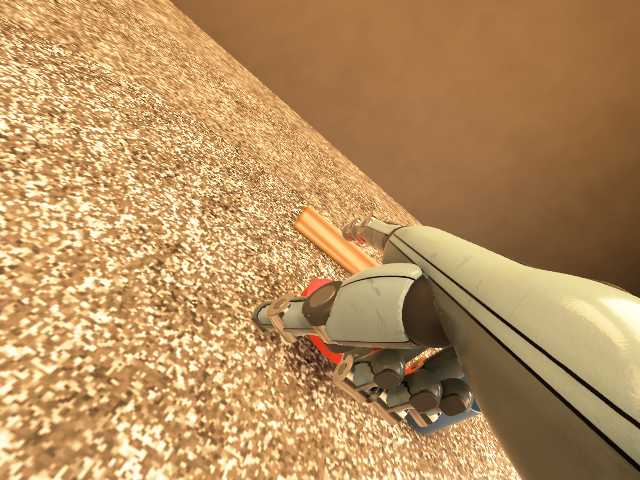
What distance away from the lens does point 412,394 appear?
132 mm

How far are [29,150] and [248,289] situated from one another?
0.24 meters

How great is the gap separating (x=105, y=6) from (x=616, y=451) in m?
0.93

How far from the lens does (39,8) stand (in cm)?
48.0

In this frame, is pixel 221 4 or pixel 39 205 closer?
pixel 39 205

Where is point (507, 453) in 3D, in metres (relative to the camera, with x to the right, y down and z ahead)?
(0.037, 0.042, 0.062)

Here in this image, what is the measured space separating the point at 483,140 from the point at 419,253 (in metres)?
3.81

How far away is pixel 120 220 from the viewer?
0.31m

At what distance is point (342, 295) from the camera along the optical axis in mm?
124

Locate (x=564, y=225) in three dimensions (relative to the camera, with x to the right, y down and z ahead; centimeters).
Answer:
(276.7, -16.4, 357.6)

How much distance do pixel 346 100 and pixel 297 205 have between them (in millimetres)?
3192

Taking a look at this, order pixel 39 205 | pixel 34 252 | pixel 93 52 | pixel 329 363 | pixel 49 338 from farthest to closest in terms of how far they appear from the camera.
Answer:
pixel 93 52, pixel 329 363, pixel 39 205, pixel 34 252, pixel 49 338

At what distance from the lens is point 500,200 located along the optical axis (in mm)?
3583

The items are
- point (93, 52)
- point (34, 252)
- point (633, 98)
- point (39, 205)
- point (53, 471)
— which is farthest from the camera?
point (633, 98)

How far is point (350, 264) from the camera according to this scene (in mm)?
543

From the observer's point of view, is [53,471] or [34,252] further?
[34,252]

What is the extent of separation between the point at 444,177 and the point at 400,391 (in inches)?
149.21

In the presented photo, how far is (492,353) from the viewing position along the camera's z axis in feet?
0.21

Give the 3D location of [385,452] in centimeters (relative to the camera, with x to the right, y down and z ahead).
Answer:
(6.7, 21.9, 32.5)

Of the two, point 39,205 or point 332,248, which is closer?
point 39,205

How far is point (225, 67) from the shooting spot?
92.7cm

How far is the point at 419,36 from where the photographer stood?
3.07m

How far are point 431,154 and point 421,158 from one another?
0.11 metres
